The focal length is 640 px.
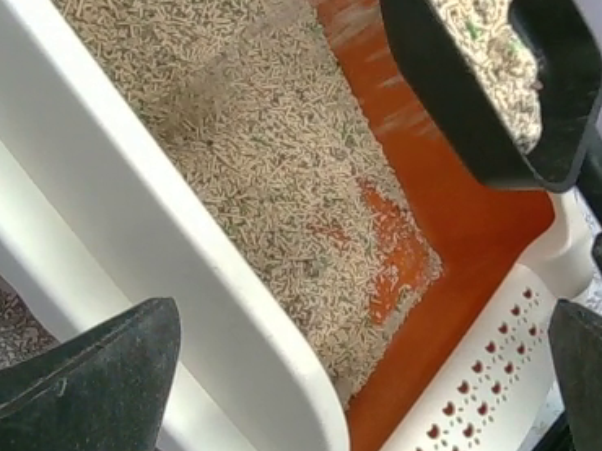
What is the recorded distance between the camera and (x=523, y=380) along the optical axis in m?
0.355

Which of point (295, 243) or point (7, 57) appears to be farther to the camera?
point (295, 243)

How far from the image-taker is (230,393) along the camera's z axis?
0.233 metres

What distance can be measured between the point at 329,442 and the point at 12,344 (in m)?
0.177

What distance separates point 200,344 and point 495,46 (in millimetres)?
143

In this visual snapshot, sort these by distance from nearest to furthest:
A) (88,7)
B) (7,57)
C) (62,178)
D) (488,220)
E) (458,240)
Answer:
1. (7,57)
2. (62,178)
3. (88,7)
4. (488,220)
5. (458,240)

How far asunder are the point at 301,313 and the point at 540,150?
203 mm

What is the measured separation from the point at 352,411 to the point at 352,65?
22.4cm

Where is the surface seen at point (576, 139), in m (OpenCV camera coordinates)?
(0.103, -0.032, 0.229)

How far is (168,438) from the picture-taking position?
24.1 cm

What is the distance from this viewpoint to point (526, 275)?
38.2cm

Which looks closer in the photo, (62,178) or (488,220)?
(62,178)

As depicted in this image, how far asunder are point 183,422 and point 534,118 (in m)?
0.168

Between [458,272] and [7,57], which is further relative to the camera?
[458,272]

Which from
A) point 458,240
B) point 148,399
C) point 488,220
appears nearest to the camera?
point 148,399

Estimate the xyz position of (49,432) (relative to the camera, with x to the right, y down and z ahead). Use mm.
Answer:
(-35, 29, 94)

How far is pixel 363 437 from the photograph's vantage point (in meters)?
0.355

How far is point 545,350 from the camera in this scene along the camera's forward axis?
370mm

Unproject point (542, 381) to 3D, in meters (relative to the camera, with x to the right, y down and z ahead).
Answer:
(0.144, 0.093, 0.365)

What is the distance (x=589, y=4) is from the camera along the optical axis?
633mm

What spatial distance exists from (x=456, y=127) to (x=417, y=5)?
1.65 inches

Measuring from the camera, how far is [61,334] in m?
0.236

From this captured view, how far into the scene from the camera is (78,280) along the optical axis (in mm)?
227
